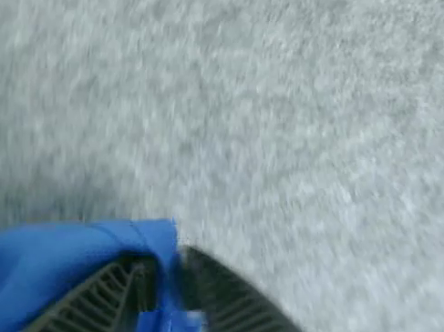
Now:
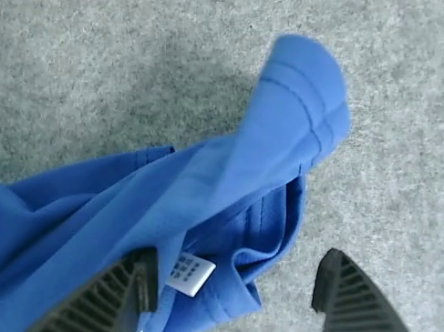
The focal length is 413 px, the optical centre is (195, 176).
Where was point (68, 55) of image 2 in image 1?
out of view
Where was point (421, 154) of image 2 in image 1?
[201, 86]
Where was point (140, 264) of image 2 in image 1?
on the gripper
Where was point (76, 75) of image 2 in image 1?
out of view
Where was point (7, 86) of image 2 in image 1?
out of view
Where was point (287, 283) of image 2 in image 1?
hidden
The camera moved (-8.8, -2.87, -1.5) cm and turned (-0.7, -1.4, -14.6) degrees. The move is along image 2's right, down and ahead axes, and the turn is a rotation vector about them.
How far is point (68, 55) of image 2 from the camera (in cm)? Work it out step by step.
In image 1: out of view, so can't triangulate
Depth by eye ≈ 21.0 cm
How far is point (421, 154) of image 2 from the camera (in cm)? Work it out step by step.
In image 1: (201, 86)
Lens distortion: small
With the camera's turn undone = (201, 86) rotated by (0.7, 1.4, 14.6) degrees = (234, 86)
Parallax in x = 234 - 421 = -187 px
Pixels from centre = 234 - 195 = 39 px
Depth = (focal length * move right - pixels from centre * move ahead) / parallax = (413 * (-8.8) - 39 * (-1.5)) / (-187) = (-3634.4 - (-58.5)) / (-187) = -3575.9 / (-187) = 19.1 cm
